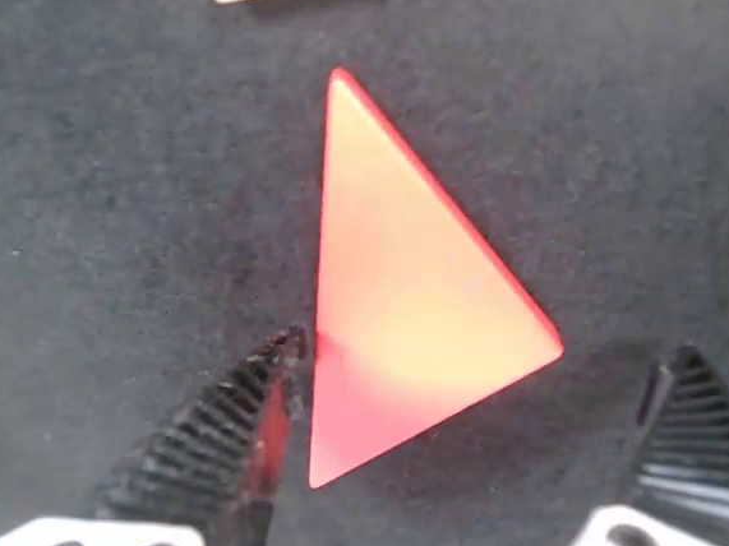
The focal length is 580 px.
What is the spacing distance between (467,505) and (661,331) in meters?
0.069

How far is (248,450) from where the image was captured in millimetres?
91

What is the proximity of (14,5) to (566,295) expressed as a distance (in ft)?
0.393

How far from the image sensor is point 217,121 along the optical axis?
11.1 centimetres

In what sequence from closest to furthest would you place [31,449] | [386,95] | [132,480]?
[132,480] < [386,95] < [31,449]

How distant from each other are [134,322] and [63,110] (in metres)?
0.050

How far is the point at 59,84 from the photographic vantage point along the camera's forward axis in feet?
0.364

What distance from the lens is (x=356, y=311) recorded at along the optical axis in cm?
12.4

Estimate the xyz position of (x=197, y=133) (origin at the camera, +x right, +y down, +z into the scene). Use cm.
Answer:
(-3.3, -2.7, 11.3)

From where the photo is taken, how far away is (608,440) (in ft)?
0.457

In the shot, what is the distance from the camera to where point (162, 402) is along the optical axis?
0.149 metres

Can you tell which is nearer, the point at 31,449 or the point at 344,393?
the point at 344,393

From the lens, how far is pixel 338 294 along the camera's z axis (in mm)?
124

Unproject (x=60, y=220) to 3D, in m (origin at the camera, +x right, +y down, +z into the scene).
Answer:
(-0.066, -0.012, 0.126)

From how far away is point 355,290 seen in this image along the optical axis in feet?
0.403

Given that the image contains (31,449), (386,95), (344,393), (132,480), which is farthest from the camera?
(31,449)

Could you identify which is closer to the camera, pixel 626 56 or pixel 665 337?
pixel 626 56

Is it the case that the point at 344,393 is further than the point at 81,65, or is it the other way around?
the point at 344,393

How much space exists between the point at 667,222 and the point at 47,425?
15.9cm

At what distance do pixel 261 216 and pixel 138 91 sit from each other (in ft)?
0.109

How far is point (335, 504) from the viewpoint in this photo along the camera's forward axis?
162 millimetres

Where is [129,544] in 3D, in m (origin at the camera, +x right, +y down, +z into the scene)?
(-0.029, 0.034, 0.072)
